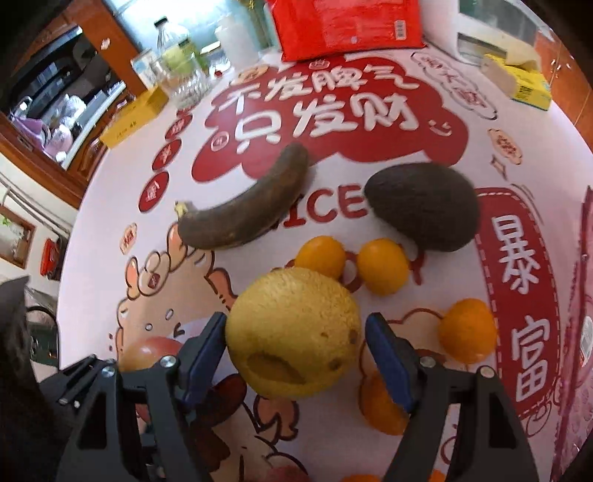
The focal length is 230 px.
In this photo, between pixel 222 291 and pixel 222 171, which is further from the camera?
pixel 222 171

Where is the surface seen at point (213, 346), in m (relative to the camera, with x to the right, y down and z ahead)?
(-0.038, 0.042, 0.092)

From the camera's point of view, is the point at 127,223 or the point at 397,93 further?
the point at 127,223

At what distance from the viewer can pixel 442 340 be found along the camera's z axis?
0.108 meters

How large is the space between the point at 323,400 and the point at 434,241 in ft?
0.405

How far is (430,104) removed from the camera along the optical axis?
0.191 meters

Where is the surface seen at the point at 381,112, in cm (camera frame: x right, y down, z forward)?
(9.2, -15.5, 19.8)

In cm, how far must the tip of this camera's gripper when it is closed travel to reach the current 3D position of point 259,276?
5.1

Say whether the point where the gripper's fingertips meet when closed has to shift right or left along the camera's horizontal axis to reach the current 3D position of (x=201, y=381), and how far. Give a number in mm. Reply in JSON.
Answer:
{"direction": "left", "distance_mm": 39}

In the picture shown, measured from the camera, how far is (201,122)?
0.886 ft

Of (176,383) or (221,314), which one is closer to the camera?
(176,383)

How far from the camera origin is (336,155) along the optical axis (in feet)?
0.620

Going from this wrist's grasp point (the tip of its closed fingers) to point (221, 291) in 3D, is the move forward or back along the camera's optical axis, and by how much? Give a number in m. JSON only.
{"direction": "forward", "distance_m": 0.040}

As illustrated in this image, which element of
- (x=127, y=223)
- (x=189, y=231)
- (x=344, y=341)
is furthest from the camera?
(x=127, y=223)

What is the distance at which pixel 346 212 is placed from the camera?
0.168 meters

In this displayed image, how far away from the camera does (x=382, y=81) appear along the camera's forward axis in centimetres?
22.1

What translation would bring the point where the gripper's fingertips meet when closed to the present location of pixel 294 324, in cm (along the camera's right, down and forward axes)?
(-0.2, -0.9, -4.2)

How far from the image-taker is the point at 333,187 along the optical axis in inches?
7.01

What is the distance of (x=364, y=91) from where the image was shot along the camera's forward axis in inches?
8.55

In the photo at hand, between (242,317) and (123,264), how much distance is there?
0.218m

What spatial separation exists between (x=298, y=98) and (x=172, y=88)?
0.248m

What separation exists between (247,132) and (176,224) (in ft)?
0.428

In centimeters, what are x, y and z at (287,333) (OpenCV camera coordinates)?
(-0.4, 3.1, 8.6)

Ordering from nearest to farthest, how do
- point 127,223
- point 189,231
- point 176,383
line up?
point 176,383, point 189,231, point 127,223

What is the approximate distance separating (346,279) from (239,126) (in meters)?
0.219

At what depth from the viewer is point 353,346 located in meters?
0.093

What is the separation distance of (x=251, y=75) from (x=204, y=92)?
0.296 feet
